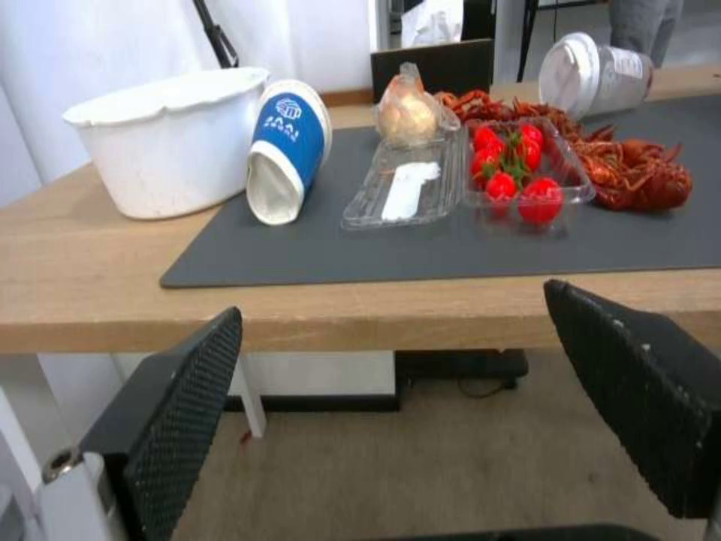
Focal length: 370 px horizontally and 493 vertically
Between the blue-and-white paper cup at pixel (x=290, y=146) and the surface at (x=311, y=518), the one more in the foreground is the blue-and-white paper cup at pixel (x=290, y=146).
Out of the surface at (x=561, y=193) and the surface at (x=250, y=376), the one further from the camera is the surface at (x=250, y=376).
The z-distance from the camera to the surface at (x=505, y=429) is 1062 millimeters.
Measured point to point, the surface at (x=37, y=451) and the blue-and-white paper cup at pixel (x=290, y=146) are 524 millimeters apart.
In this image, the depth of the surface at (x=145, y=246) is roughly 386 millimeters.
